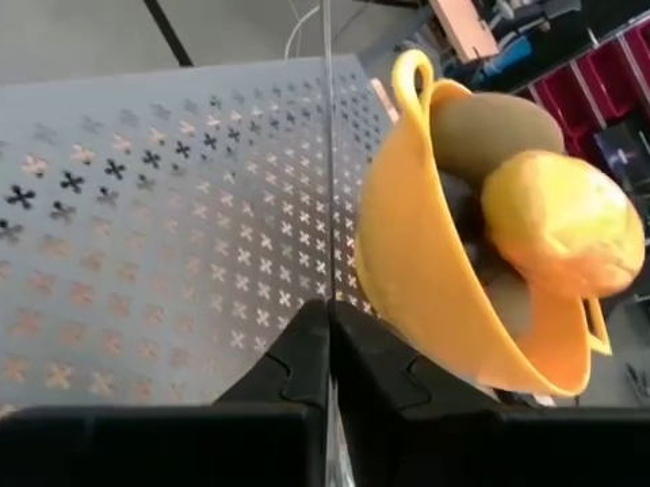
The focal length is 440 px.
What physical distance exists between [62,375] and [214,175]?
9.5 cm

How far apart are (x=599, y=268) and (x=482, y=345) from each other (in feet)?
0.180

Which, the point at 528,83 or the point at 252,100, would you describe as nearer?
the point at 252,100

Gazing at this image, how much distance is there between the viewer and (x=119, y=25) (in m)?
1.493

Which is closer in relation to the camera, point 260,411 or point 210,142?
point 260,411

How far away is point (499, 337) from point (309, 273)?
83mm

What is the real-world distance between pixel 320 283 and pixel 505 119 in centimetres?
11.4

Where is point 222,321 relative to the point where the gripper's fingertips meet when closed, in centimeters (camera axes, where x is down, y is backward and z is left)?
(0.8, -4.3, 3.8)

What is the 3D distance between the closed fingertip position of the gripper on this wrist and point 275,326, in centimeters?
6.6

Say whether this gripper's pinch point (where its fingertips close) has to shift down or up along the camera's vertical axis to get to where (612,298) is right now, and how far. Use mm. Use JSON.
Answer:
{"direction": "down", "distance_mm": 46}

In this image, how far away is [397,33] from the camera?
2.084m

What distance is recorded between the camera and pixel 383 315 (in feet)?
0.674

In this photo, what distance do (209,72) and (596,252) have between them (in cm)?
17.4

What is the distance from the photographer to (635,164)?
3872 millimetres

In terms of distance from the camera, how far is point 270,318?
17.1 centimetres

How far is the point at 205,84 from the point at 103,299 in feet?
0.362

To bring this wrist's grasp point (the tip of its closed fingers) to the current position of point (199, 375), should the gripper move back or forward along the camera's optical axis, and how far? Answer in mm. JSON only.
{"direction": "forward", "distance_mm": 28}

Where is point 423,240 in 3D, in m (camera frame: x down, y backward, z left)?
(-0.001, -0.159, -0.034)

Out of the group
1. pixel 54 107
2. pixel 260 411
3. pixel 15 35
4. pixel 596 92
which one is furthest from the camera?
pixel 596 92

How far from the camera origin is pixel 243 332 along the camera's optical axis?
0.158 metres

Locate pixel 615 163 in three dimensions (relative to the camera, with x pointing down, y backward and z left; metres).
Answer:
(-0.689, -3.936, -2.474)

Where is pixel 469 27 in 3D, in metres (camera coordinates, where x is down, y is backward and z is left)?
(-0.905, -1.886, -0.599)

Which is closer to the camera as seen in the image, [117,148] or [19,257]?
[19,257]

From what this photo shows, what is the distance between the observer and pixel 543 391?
165 mm

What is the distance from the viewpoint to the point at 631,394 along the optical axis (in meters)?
4.867

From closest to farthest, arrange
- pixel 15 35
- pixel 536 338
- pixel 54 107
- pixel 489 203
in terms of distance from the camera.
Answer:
1. pixel 54 107
2. pixel 489 203
3. pixel 536 338
4. pixel 15 35

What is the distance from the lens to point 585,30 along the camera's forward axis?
3768 millimetres
